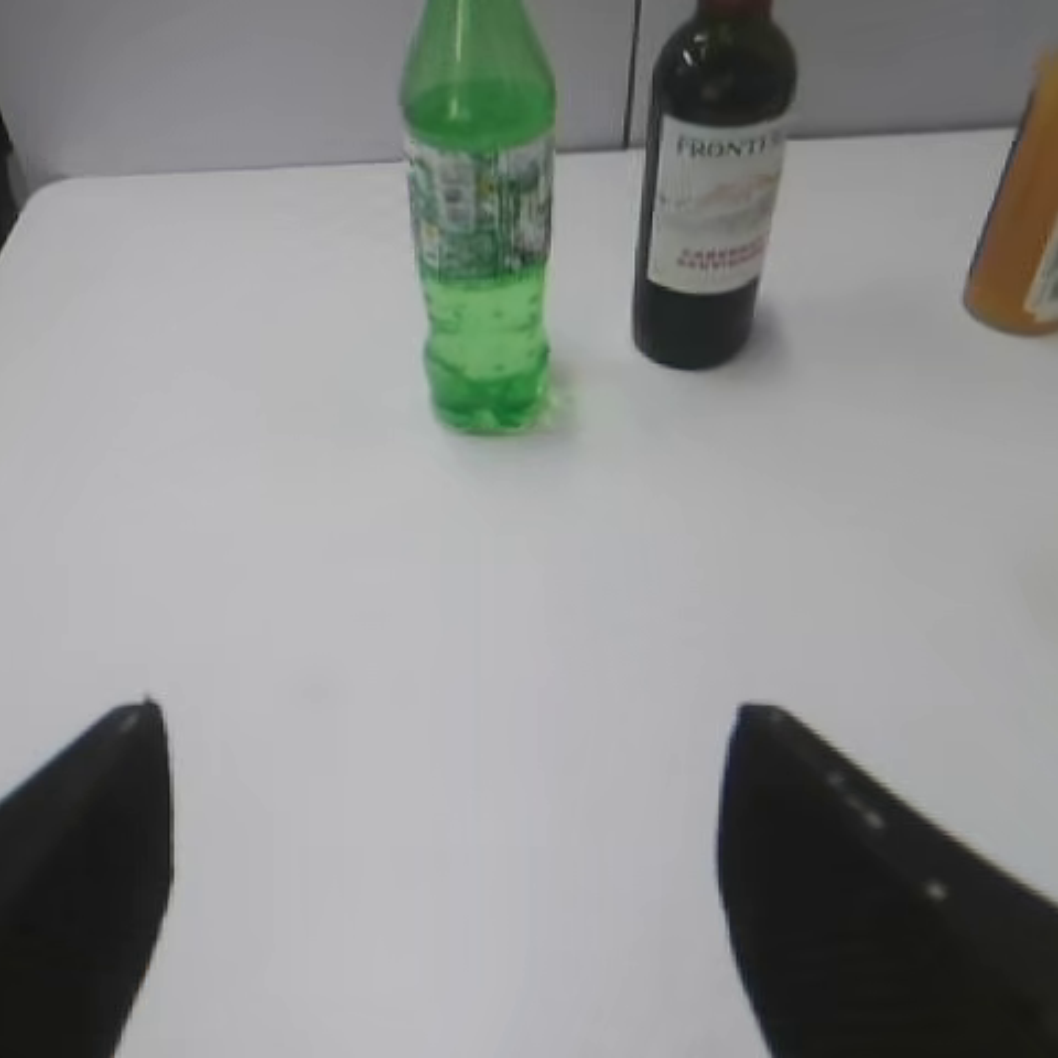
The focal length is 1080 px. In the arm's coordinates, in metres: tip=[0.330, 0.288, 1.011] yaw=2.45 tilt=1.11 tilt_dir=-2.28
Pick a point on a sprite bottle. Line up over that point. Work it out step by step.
Sprite bottle: at (479, 230)
Spot straight below the gripper: below the image
Offset right in the image: about 0.022 m
Offset up in the image: about 0.320 m
Image right, in the arm's axes = (cos(yaw), sin(yaw)) = (cos(2.45), sin(2.45)) = (-0.770, 0.638)
Image up, in the arm's axes = (-sin(yaw), cos(yaw)) = (-0.638, -0.770)
Move = offset right * image right + offset up * image up = 0.022 * (-0.770, 0.638) + 0.320 * (-0.638, -0.770) = (-0.221, -0.232) m
Goal = tip + move = (0.330, 0.288) + (-0.221, -0.232) = (0.109, 0.056) m
Length of the move = sqrt((-0.221)^2 + (-0.232)^2) = 0.320 m
Already lined up (within 0.02 m)? 0.320 >= 0.02, so no
